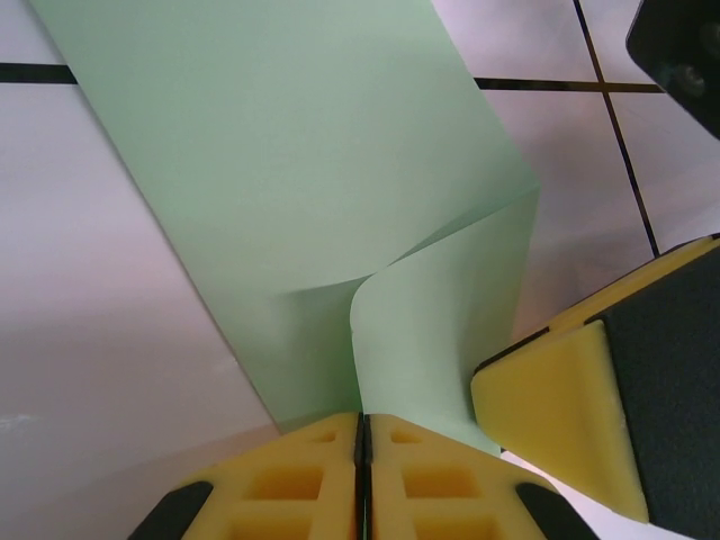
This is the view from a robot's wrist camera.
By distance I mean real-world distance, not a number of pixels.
**Question:** Distance, pixel column 551, row 225 to pixel column 403, row 53?
**Answer:** about 6.8 centimeters

**Question:** Distance, pixel column 218, row 456 to pixel column 156, row 109?
**Answer:** about 7.0 centimeters

**Question:** Distance, pixel column 119, row 35 to pixel column 413, row 435?
**Answer:** about 9.8 centimeters

**Question:** Find the distance between pixel column 690, row 143 and the camera.
**Answer:** about 18.7 centimeters

